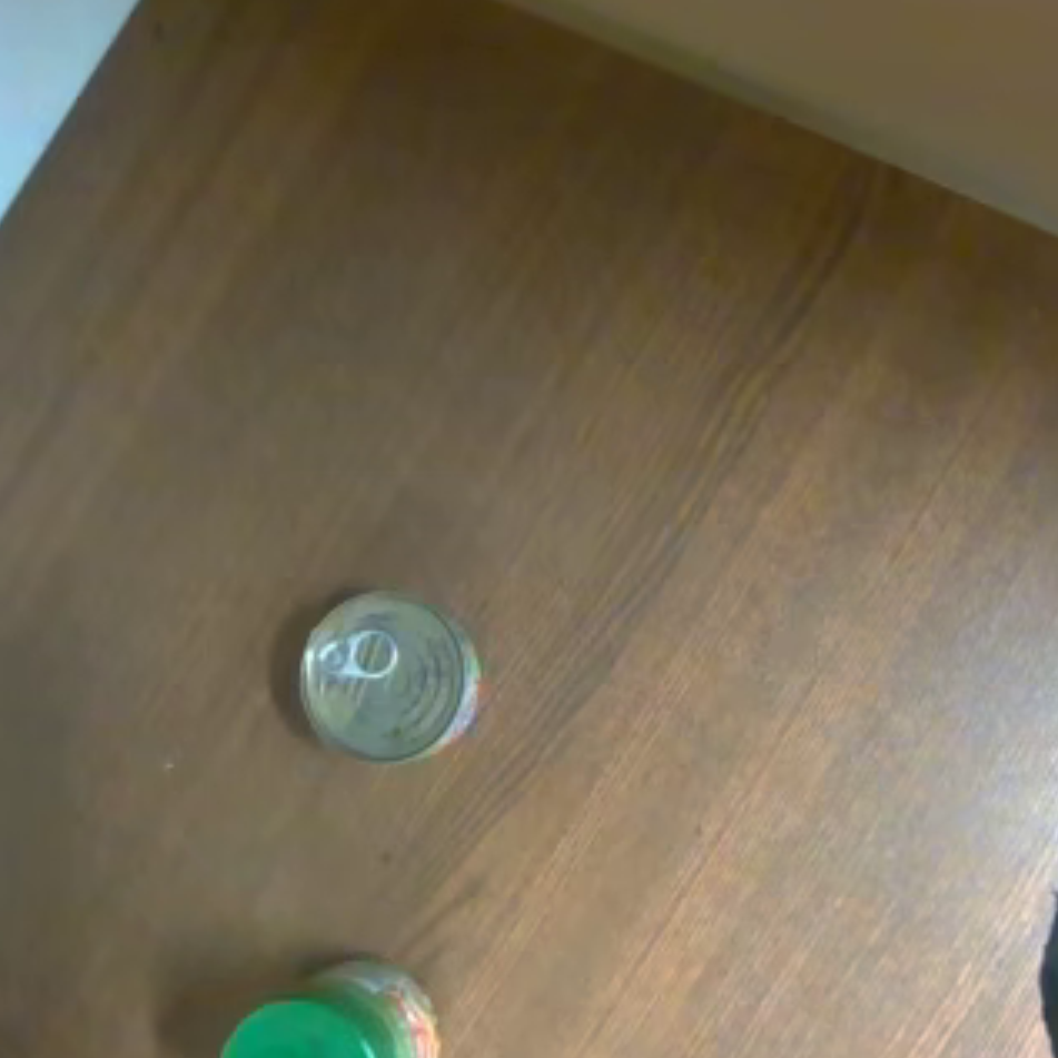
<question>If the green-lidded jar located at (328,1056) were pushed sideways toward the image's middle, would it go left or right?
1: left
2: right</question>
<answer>2</answer>
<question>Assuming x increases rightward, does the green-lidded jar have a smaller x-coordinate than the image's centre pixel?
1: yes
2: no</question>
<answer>1</answer>
